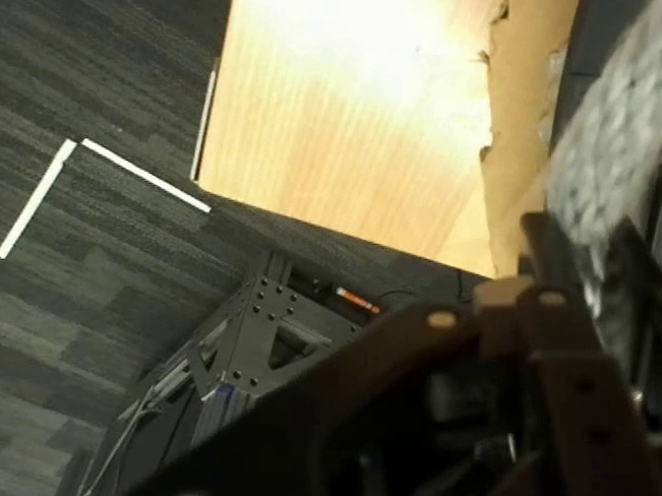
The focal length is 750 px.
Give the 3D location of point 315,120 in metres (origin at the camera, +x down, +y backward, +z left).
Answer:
(-0.057, -0.336, 0.006)

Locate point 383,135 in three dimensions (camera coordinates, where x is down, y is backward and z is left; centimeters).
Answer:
(-5.1, -33.7, -2.4)

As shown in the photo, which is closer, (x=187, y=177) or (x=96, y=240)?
(x=187, y=177)

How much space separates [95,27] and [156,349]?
3.566 feet

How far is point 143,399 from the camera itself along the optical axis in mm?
2366

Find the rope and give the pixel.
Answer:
(658, 75)

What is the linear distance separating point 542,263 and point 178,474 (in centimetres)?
7.8

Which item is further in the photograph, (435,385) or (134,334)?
(134,334)

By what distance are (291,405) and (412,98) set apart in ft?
0.777

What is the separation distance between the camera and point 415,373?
110 millimetres

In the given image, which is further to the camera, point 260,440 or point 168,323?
point 168,323

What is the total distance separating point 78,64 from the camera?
1567mm

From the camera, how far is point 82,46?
60.40 inches

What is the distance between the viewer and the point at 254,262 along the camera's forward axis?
1945 mm

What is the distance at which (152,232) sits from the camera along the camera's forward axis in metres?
1.918

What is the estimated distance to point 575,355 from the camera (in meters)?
0.099

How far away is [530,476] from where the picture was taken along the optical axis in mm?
85

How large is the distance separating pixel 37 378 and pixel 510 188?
8.225ft
